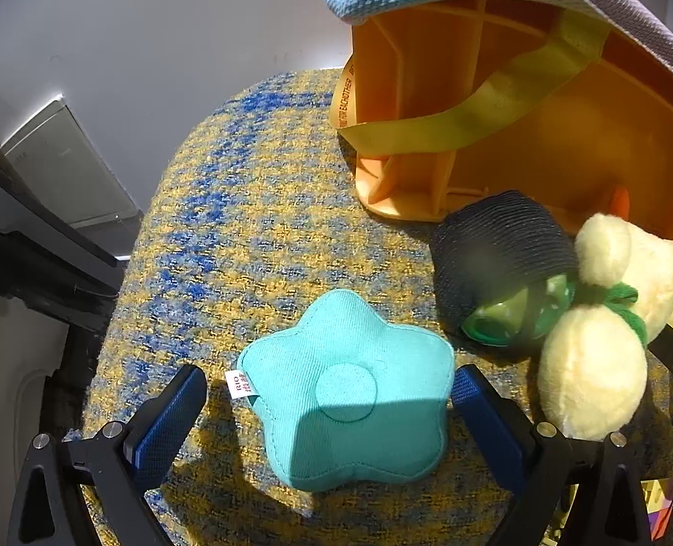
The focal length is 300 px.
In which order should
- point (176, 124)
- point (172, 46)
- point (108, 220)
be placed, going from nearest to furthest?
point (172, 46) < point (176, 124) < point (108, 220)

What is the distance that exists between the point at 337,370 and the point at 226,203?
0.419ft

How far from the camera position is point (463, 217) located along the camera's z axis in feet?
0.341

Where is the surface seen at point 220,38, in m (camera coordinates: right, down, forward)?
(-0.136, -0.281, 0.256)

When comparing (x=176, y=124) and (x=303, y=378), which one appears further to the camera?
(x=176, y=124)

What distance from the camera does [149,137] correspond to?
37.2 cm

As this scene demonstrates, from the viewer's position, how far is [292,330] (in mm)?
109

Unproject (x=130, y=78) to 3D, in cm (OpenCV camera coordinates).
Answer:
(-28.4, -27.2, 27.4)

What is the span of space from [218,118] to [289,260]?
177mm

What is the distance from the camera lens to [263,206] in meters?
0.170

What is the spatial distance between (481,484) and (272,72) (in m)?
0.424

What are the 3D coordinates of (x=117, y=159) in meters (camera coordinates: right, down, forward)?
(-0.386, -0.202, 0.397)

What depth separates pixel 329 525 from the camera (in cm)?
8.9

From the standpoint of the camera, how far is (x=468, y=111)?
0.301 feet

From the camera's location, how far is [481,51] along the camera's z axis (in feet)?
0.237

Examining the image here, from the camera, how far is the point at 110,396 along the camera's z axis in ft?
0.383

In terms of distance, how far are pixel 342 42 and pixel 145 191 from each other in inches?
17.23

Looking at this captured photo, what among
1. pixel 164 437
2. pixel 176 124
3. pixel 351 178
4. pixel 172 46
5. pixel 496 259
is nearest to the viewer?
pixel 164 437

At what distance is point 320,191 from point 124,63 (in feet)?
1.218

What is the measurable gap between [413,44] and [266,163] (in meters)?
0.132

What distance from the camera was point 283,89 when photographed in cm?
24.9

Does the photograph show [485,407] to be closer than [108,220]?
Yes

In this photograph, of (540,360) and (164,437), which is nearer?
(164,437)
